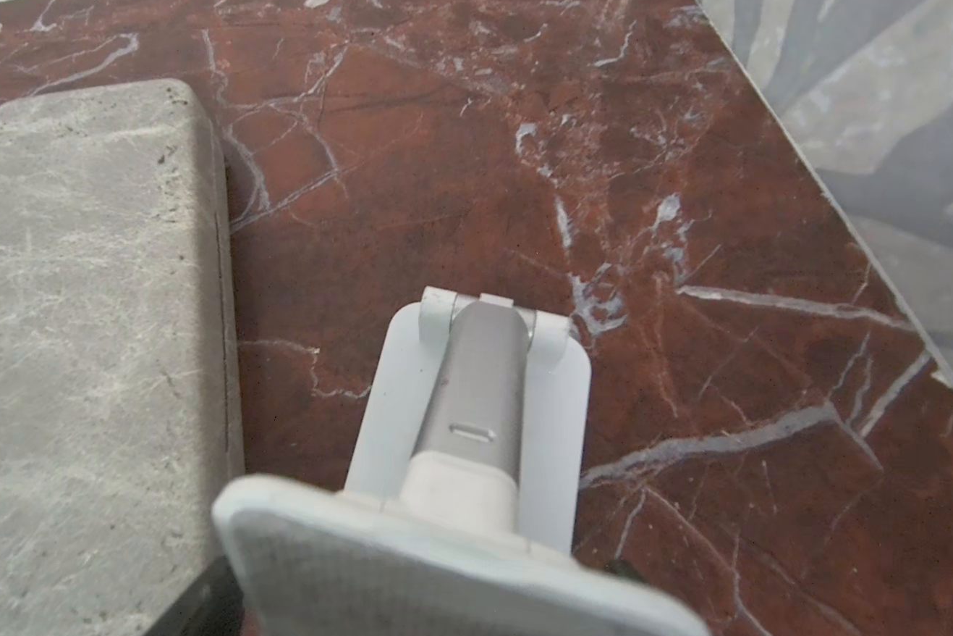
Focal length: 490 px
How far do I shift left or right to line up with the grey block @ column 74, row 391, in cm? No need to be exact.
That's 9 cm left.
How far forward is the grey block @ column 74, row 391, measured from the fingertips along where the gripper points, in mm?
Around 41 mm to go.
